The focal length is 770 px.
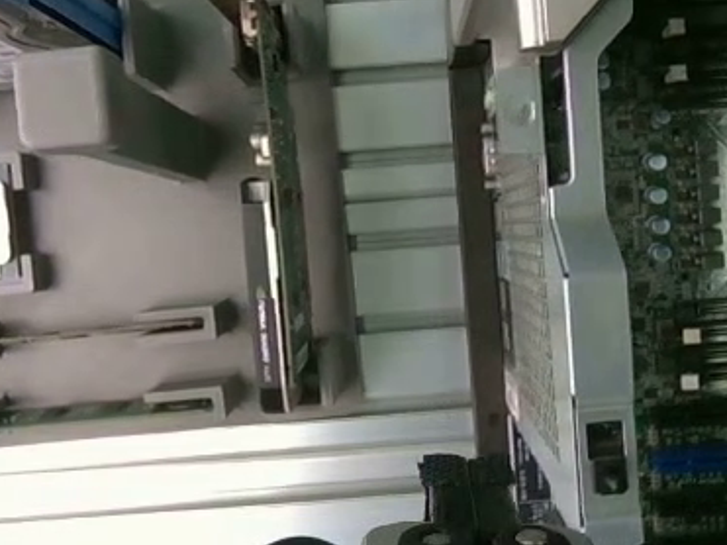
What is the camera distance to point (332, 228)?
1.207ft

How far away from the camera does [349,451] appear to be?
378 millimetres

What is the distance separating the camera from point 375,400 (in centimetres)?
37.6

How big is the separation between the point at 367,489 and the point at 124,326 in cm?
13.8

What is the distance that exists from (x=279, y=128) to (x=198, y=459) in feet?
0.568

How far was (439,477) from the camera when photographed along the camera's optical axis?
0.472 feet

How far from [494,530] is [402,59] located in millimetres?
284

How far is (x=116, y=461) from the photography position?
15.20 inches

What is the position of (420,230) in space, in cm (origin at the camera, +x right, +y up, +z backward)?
(2.8, 2.0, -37.0)

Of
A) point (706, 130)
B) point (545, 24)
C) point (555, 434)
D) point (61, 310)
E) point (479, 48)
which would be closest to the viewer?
point (545, 24)

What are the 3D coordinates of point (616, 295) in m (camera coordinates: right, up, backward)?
(0.067, -0.006, -0.199)

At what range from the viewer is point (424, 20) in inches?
14.37

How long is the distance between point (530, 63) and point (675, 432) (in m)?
0.212

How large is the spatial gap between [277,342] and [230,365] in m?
0.081

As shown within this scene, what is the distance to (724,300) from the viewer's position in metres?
0.343

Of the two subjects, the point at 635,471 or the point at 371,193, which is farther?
the point at 371,193

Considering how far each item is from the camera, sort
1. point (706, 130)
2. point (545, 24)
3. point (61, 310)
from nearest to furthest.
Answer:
point (545, 24) → point (706, 130) → point (61, 310)

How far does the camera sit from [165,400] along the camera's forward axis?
35.5 cm

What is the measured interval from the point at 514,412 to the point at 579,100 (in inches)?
6.45

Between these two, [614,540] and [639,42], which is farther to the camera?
[639,42]

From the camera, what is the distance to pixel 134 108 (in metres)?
0.261

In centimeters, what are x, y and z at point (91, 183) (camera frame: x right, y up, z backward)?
(-12.7, 4.2, -37.0)
